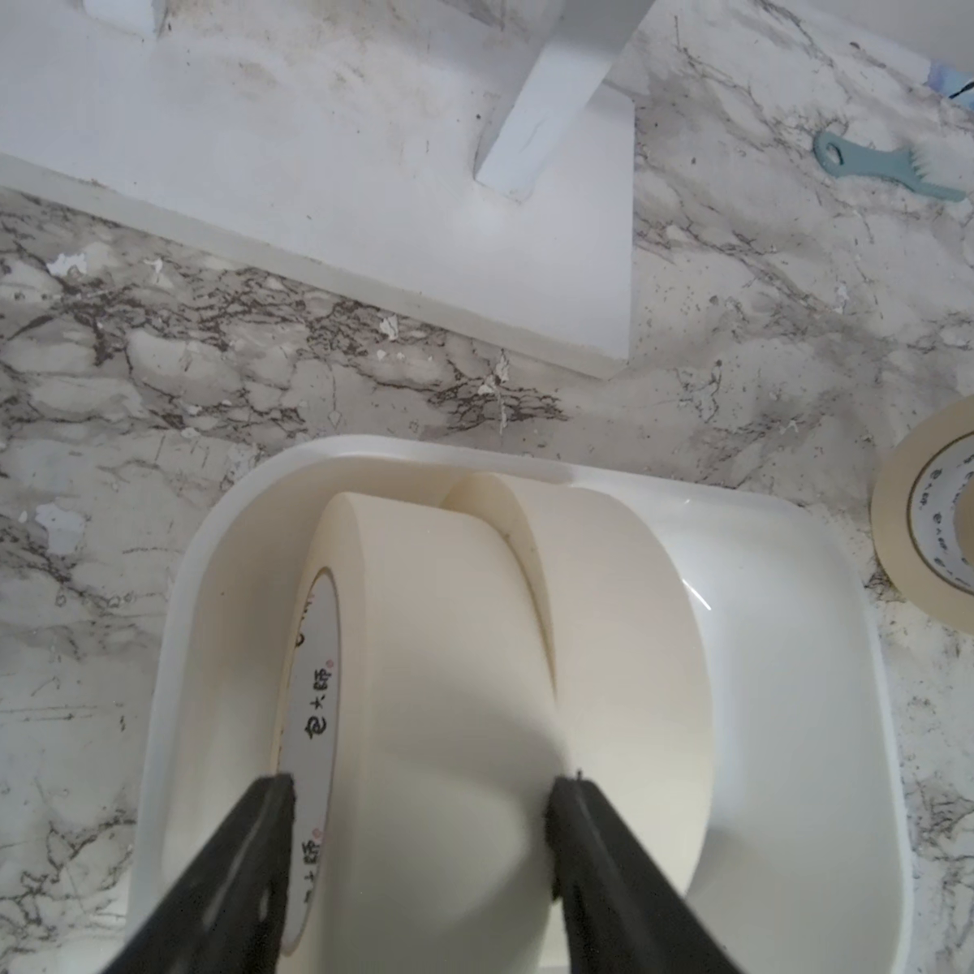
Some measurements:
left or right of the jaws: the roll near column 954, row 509 right
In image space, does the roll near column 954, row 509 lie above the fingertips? yes
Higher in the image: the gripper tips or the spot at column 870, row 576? the spot at column 870, row 576
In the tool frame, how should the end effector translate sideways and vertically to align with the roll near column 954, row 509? 0.280 m to the right, 0.046 m down
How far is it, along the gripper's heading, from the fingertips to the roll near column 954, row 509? 0.189 m
